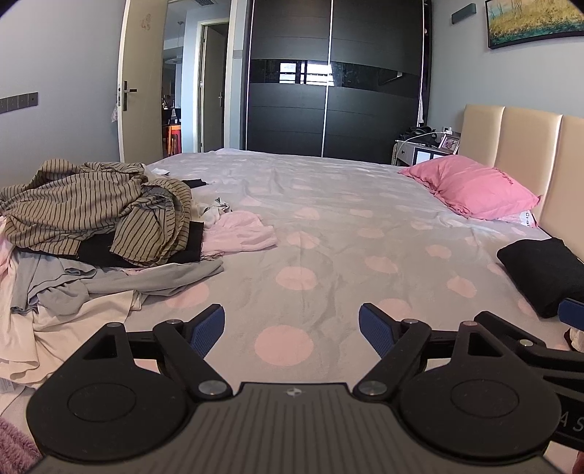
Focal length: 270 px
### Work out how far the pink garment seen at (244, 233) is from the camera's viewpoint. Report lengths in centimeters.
54.6 cm

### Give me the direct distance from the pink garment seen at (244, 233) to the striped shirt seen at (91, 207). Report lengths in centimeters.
32.0 cm

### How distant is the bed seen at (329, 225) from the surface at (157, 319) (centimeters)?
46.6 cm

